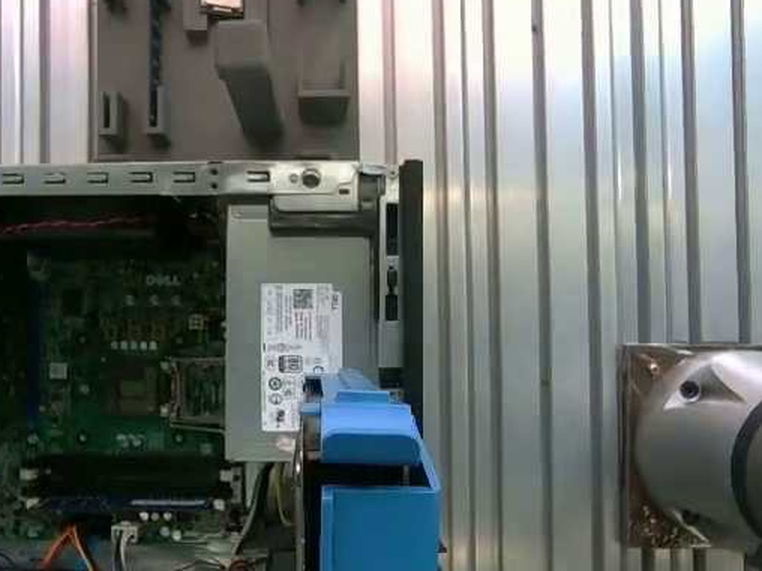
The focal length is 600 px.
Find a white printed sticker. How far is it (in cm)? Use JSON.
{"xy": [300, 312], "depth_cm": 31.4}
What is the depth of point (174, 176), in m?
0.302
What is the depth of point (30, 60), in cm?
48.1
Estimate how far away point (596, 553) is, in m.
0.468
